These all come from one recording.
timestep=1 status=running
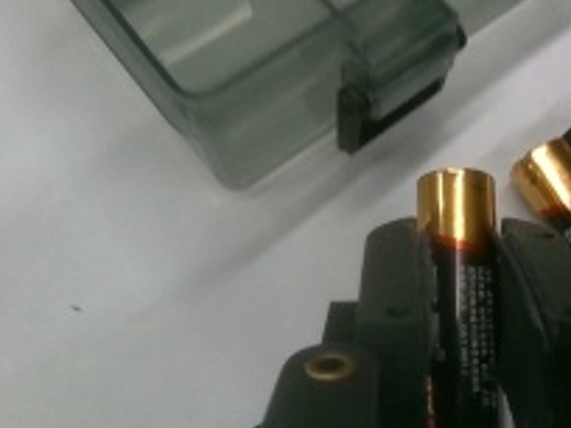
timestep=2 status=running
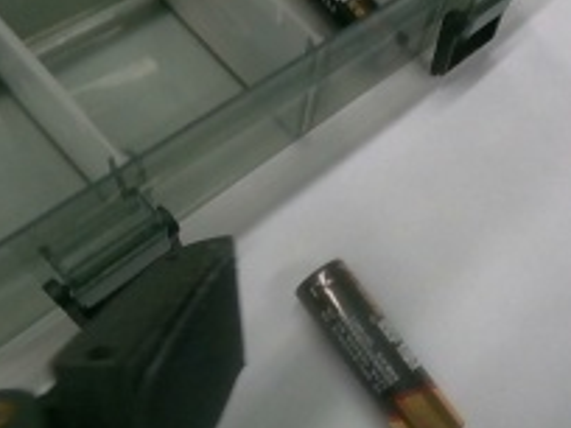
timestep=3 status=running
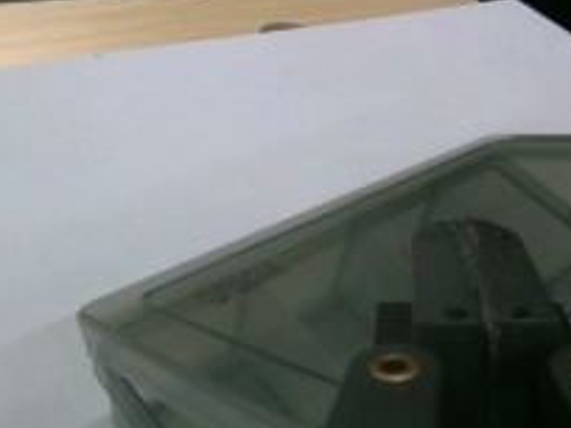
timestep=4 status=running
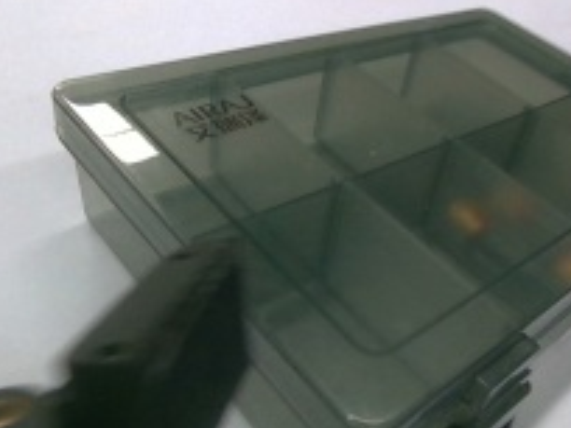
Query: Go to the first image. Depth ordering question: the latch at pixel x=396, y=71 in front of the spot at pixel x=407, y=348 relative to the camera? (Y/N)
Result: N.
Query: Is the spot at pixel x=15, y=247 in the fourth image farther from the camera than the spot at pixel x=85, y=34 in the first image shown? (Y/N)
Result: Y.
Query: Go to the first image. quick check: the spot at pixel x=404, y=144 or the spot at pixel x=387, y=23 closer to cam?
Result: spot at pixel x=387, y=23
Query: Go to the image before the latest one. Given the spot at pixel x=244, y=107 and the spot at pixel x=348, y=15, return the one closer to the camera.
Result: spot at pixel x=244, y=107
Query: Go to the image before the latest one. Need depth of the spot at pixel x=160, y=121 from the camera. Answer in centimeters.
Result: 32.0
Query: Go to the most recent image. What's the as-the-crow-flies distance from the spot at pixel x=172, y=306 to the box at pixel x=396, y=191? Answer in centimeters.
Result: 11.1
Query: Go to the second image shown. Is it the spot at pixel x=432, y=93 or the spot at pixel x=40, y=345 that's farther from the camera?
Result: spot at pixel x=432, y=93
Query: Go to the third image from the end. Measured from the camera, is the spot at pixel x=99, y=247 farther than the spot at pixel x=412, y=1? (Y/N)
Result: N.
